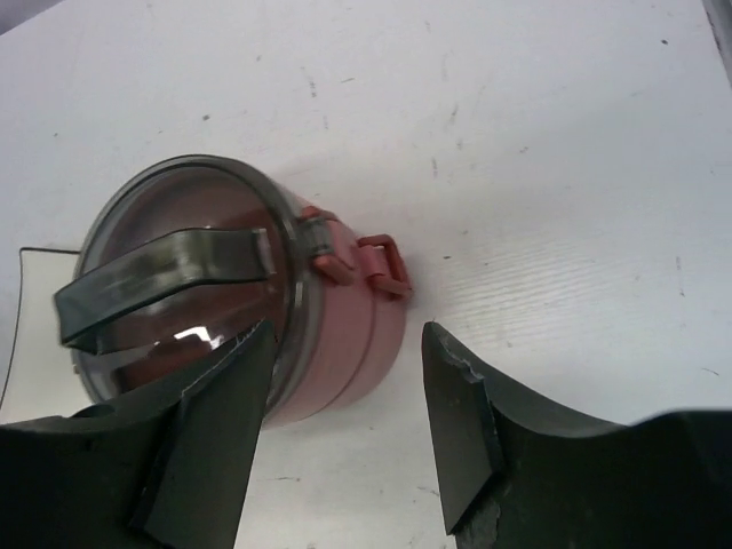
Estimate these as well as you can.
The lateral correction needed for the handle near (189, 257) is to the left.
